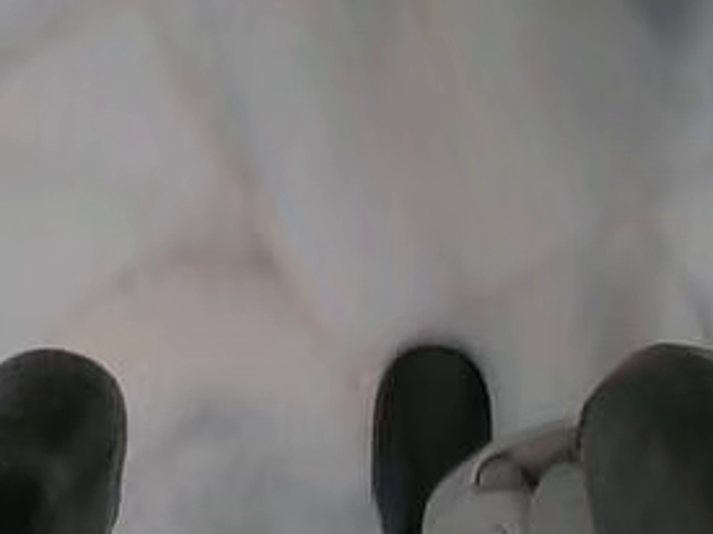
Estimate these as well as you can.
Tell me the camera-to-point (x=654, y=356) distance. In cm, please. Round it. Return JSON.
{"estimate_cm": 10}

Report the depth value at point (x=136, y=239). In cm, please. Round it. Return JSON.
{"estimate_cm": 62}

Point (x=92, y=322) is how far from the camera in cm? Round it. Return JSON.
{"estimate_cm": 62}

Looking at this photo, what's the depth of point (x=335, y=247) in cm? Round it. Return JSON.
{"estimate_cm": 63}

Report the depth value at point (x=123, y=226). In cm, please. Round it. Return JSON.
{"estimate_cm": 62}

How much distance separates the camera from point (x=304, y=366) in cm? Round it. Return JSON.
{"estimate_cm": 62}

